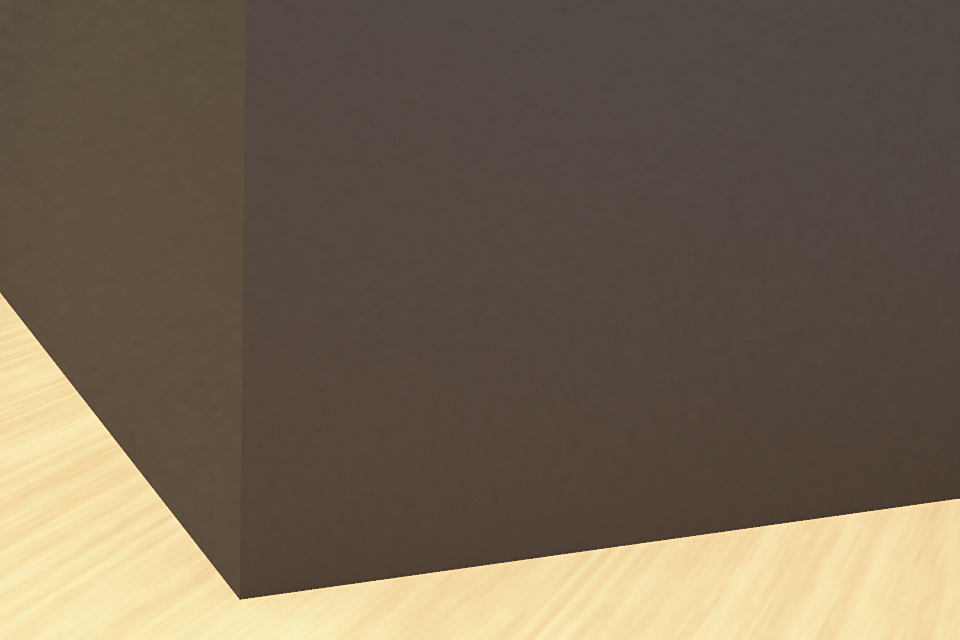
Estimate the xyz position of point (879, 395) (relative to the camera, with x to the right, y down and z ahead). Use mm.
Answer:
(68, 13, 285)

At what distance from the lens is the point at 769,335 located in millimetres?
272

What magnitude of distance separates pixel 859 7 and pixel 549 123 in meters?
0.056

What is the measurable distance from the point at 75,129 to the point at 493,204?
0.113m

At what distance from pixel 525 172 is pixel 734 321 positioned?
0.151 feet

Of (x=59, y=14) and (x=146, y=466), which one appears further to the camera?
(x=59, y=14)

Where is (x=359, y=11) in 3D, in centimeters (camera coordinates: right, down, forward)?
(-1.6, -4.2, 22.9)

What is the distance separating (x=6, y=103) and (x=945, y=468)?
0.740 feet

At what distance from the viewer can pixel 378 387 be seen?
244 millimetres

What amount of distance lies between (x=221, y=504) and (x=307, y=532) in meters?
0.014

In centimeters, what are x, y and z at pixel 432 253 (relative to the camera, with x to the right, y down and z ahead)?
(-0.7, -1.0, 24.3)

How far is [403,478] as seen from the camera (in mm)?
250

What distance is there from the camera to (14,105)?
14.95 inches

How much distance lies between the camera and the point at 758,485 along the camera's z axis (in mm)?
279

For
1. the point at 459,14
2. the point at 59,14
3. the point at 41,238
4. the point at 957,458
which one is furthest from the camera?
the point at 41,238

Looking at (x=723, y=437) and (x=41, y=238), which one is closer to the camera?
(x=723, y=437)

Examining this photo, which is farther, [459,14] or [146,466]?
[146,466]

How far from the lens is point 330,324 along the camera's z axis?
23.9cm

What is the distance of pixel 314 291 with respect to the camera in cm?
23.6

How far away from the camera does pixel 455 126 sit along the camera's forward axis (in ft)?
0.786

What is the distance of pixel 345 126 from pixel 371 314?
27mm

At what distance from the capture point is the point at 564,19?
0.243 m

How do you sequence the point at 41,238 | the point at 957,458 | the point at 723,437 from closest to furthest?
the point at 723,437, the point at 957,458, the point at 41,238
